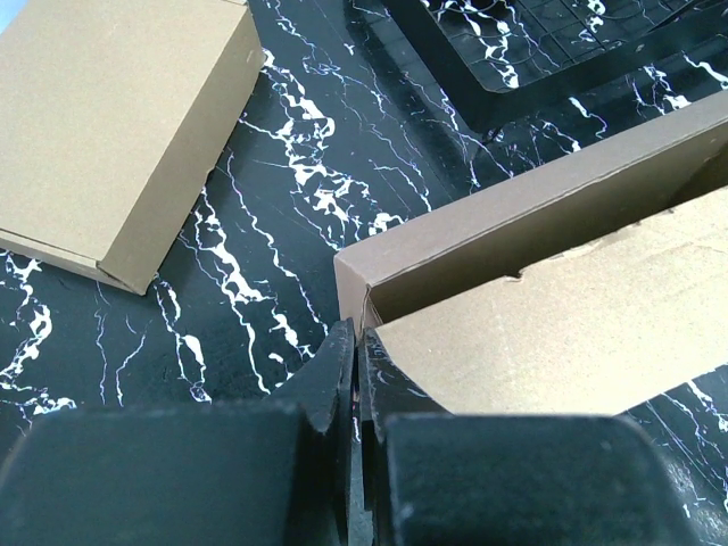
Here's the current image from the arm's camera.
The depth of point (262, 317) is 0.349 metres.
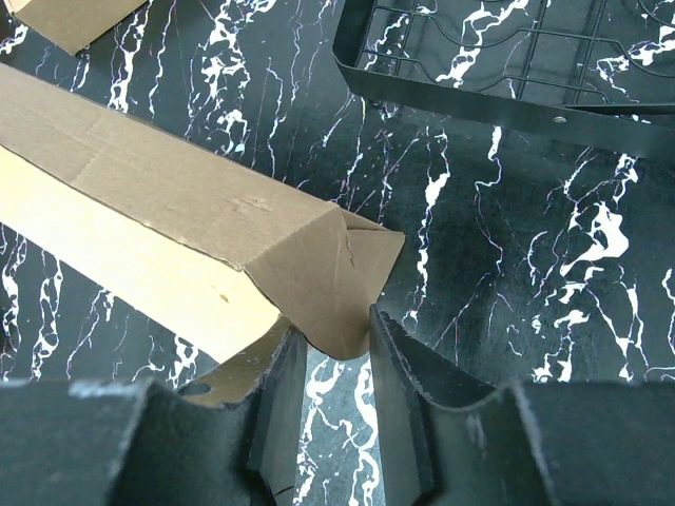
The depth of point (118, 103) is 0.404 metres.
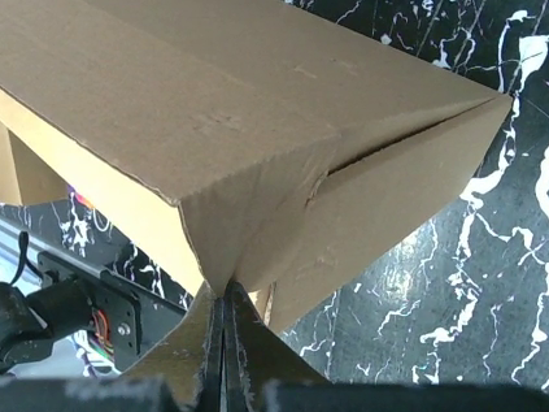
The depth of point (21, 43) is 0.160 metres.
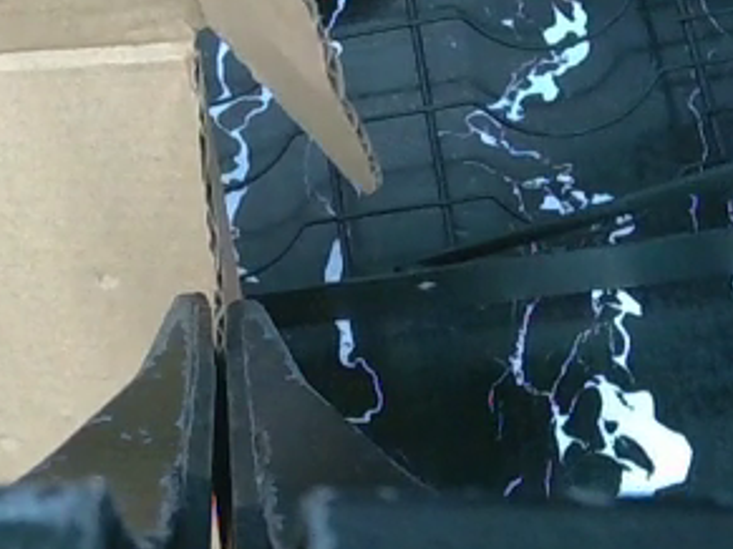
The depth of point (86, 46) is 0.156 metres.
